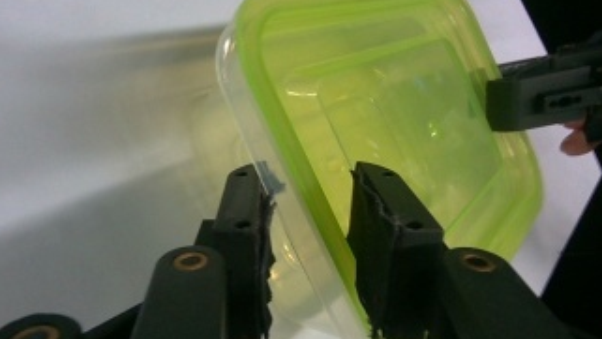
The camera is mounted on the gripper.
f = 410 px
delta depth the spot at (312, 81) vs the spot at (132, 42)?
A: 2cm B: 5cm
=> A: 2cm
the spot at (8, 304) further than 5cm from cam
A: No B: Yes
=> B: Yes
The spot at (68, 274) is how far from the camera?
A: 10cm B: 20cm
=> A: 10cm
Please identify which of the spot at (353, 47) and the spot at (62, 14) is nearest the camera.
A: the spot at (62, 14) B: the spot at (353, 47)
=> A: the spot at (62, 14)
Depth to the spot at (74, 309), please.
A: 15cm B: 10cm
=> B: 10cm
